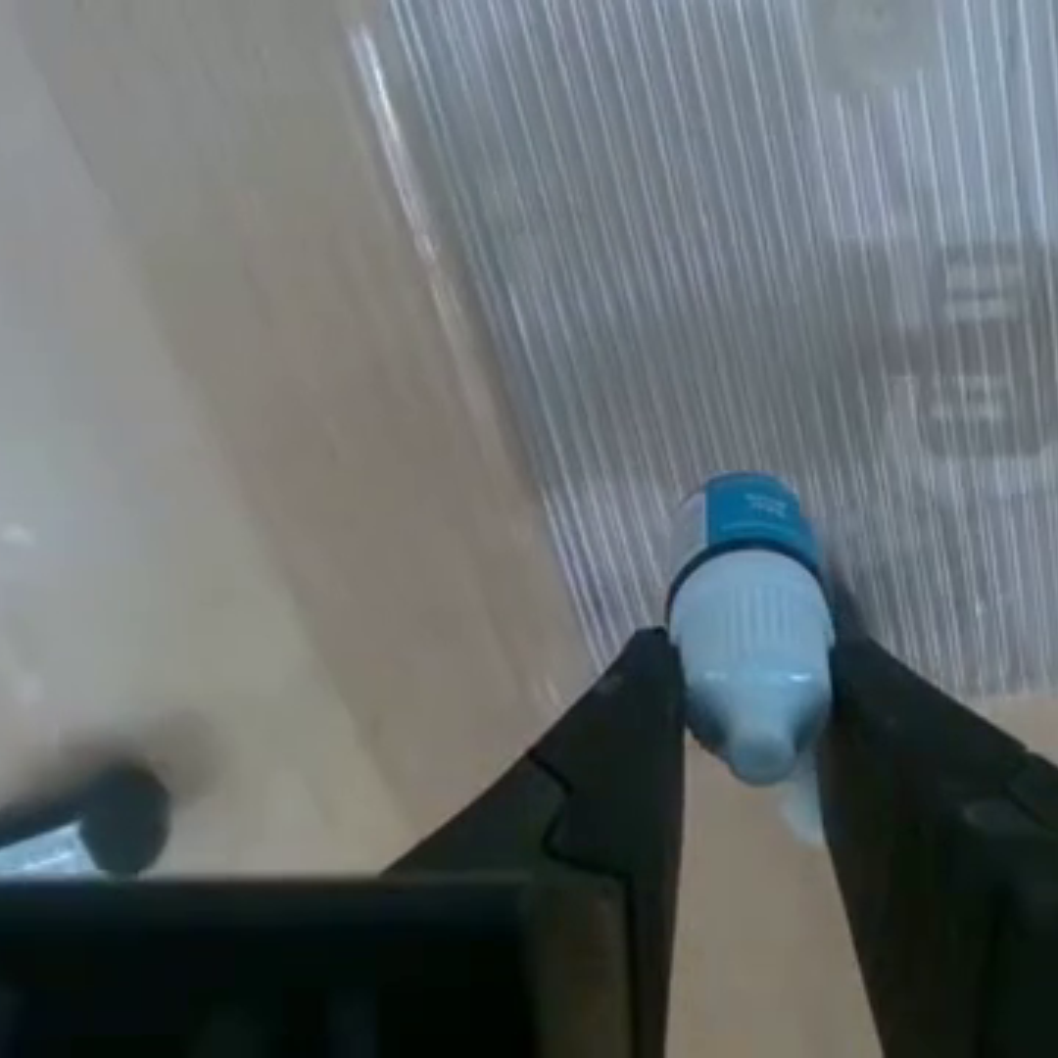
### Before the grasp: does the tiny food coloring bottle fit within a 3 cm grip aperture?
Yes.

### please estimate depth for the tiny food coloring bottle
9.7 cm.

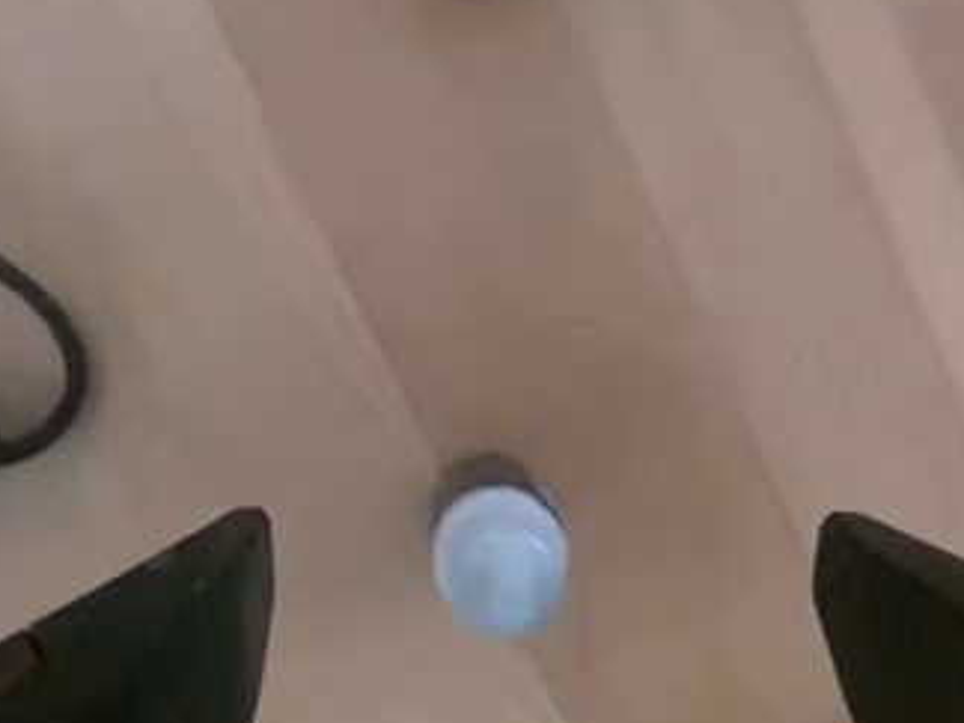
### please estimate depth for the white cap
12.4 cm.

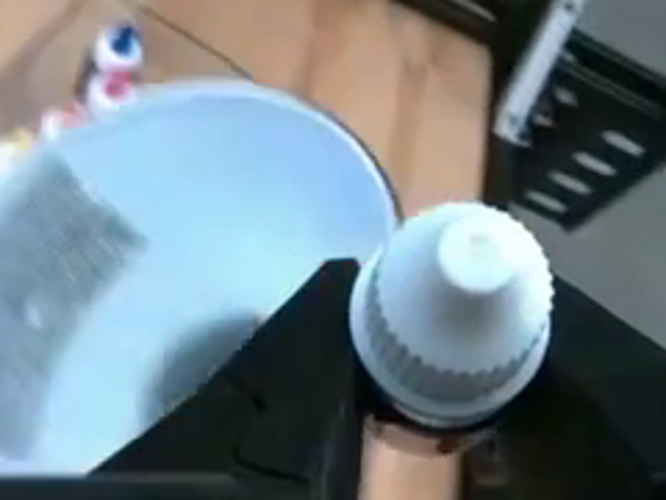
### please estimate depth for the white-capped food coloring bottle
7.7 cm.

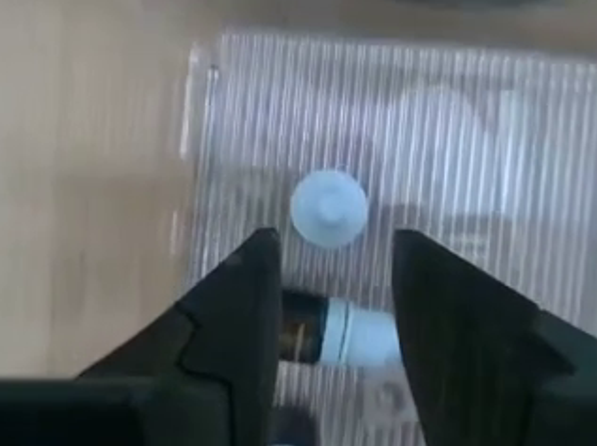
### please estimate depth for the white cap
16.2 cm.

